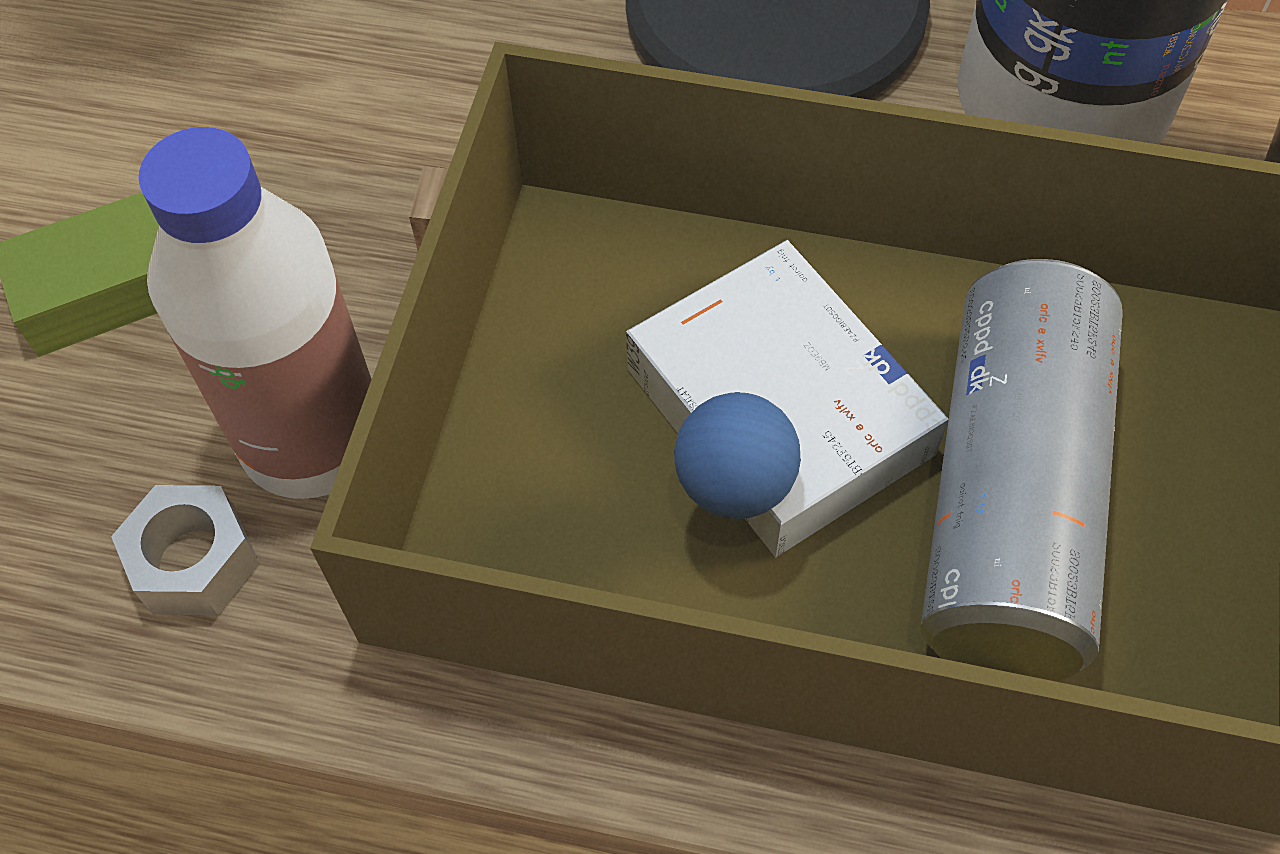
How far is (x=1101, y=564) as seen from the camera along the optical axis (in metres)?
0.44

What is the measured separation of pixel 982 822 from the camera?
0.45 m

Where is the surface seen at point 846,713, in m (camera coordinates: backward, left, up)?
(-0.433, -0.062, -0.086)

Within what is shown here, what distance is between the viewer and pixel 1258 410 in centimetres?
51.2

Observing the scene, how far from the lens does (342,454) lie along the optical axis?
19.27 inches

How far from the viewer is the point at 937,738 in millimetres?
435

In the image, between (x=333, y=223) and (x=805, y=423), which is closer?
(x=805, y=423)

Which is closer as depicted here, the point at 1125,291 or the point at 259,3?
the point at 1125,291

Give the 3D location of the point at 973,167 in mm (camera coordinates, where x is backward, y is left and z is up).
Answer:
(-502, -116, 90)

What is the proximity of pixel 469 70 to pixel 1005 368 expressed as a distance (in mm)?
268

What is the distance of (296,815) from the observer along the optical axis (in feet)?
3.67

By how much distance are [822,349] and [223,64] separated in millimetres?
290

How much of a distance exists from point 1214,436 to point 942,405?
0.10 meters

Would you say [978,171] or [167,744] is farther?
[978,171]

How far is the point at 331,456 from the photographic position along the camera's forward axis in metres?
0.49

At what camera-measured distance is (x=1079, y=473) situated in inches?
17.46

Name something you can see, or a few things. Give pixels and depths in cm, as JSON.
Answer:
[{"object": "bottle", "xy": [253, 311], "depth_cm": 41.2}, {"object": "can", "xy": [1027, 473], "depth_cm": 44.1}]

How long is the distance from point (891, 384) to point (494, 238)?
0.16 metres
